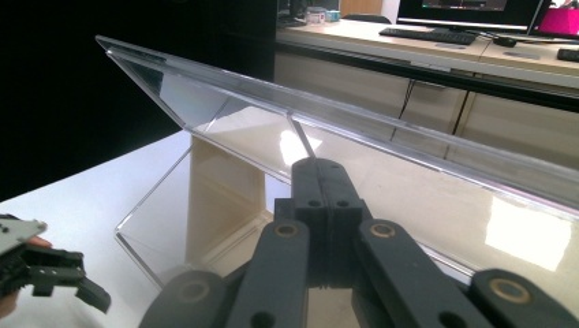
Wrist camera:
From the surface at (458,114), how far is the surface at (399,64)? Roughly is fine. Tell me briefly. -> 0.5 m
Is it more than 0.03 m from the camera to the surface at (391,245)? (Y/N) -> Y
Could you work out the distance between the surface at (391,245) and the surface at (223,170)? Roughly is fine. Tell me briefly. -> About 0.2 m.
